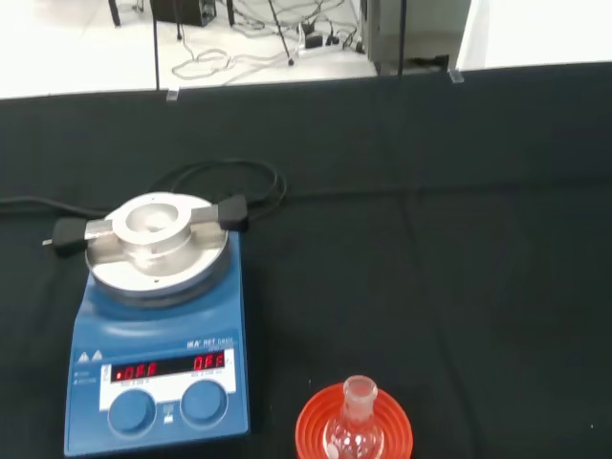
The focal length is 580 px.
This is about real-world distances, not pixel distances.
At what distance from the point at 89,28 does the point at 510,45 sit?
78.57 inches

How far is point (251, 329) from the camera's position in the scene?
619 millimetres

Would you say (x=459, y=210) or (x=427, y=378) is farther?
(x=459, y=210)

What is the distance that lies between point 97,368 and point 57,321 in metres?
0.13

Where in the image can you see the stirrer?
(158, 325)

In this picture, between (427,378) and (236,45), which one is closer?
(427,378)

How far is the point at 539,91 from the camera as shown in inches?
38.54

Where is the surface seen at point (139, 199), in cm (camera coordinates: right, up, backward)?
(-17.6, 3.2, -60.7)

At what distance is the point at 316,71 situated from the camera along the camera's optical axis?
2502mm

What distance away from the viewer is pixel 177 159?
860 mm

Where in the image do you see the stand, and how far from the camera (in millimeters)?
[312,427], 486 millimeters

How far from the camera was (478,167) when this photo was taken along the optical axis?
824 mm

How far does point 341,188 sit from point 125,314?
349 mm

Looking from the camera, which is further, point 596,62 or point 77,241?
point 596,62

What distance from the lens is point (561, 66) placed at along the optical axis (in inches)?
41.08

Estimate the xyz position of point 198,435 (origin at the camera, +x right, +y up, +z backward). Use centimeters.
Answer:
(-9.5, -17.6, -50.5)

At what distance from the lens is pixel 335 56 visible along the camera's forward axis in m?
2.60

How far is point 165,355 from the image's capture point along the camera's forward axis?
0.54 meters

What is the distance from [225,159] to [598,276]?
512 mm
